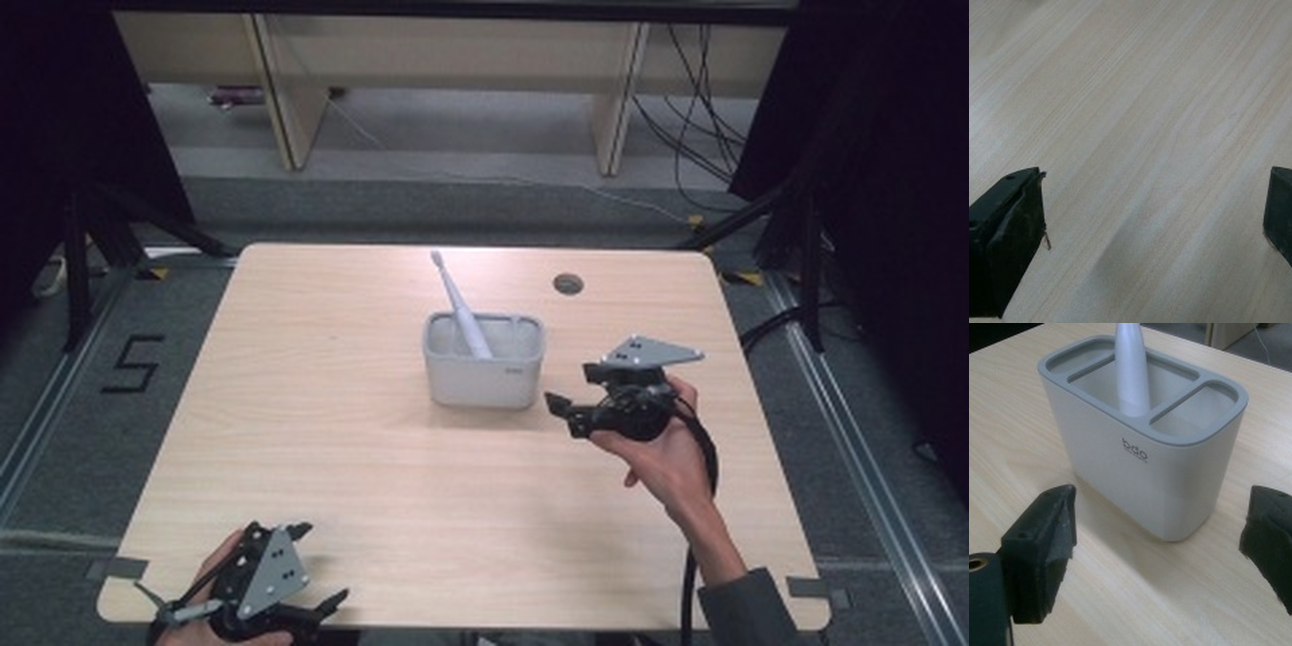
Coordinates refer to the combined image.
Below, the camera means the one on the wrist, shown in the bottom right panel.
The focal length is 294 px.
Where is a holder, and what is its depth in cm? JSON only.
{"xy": [1145, 436], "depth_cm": 16.0}
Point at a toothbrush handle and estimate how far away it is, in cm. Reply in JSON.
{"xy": [1132, 368], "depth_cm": 21.4}
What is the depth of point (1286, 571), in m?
0.08
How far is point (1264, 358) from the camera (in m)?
1.75
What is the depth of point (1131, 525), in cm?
25.6
